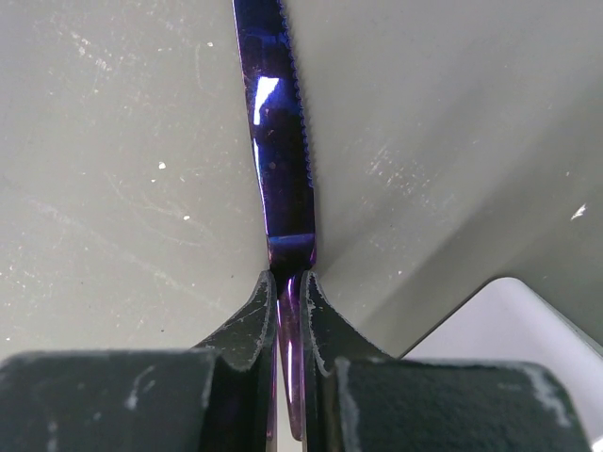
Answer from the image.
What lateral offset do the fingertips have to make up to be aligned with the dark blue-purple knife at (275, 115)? Left 0.5 centimetres.
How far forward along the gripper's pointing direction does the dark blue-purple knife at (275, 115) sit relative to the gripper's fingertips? 2.6 centimetres.
